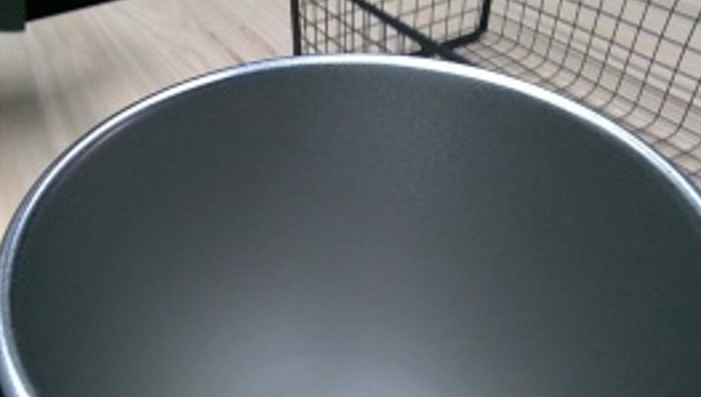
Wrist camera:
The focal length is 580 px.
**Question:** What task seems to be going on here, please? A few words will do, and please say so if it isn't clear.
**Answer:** Unclear; no task is evident

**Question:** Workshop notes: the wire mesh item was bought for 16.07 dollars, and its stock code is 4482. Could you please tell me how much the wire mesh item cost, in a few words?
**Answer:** 16.07 dollars

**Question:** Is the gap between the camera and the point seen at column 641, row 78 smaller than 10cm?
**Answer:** No

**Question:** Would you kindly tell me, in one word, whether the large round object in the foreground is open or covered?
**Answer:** Open

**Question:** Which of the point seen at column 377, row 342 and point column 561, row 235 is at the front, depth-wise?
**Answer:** Point column 561, row 235

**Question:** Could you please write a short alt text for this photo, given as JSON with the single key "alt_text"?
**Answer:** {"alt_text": "Close-up of a dark grey round container with a shiny rim, in front of a black wire mesh basket on a light wood-grain surface"}

